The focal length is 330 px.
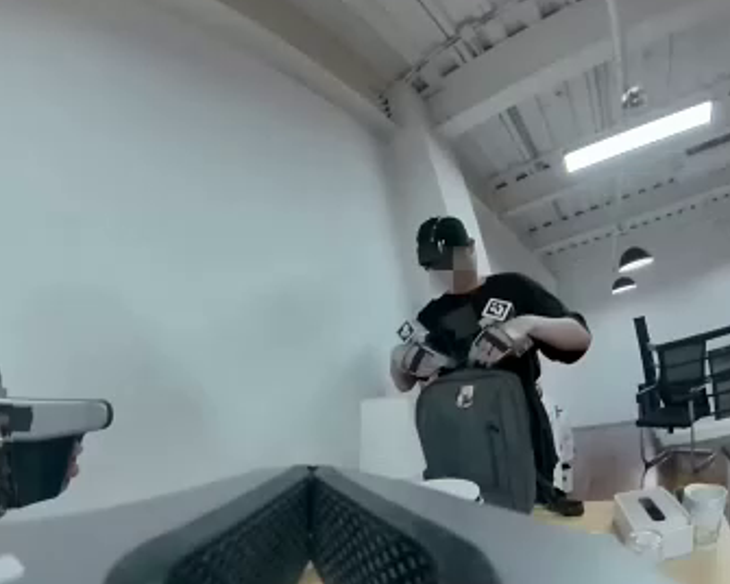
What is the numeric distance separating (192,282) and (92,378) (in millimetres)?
346

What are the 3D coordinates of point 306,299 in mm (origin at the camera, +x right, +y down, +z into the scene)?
(-197, 25, 1093)

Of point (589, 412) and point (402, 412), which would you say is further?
point (589, 412)

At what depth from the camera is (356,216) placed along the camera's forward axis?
1.483 m

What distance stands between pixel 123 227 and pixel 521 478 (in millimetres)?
1183

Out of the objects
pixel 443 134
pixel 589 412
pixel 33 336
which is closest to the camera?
pixel 33 336

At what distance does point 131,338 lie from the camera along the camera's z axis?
24.26 inches

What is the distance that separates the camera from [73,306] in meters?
0.529

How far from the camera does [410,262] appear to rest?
5.707 ft

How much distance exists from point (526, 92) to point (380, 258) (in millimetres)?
1426

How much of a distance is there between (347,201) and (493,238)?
244.6 centimetres

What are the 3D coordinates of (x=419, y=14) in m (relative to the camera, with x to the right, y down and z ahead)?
(0.357, -1.562, 1.581)

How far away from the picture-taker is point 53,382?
46.0cm

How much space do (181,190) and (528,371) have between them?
1.152 metres

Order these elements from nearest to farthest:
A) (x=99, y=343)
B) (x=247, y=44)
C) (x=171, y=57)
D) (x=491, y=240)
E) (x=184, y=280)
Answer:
(x=99, y=343)
(x=184, y=280)
(x=171, y=57)
(x=247, y=44)
(x=491, y=240)

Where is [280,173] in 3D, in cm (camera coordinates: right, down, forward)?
(-30.7, -44.8, 116.8)

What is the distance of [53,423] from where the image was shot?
15.9cm

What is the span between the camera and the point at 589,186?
11.844 ft

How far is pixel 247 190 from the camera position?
1.019 metres

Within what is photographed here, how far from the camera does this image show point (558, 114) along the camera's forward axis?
2.535 m

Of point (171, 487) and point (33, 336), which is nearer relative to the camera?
point (33, 336)

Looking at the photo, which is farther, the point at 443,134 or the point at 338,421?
the point at 443,134

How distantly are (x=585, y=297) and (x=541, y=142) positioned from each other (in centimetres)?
330.2
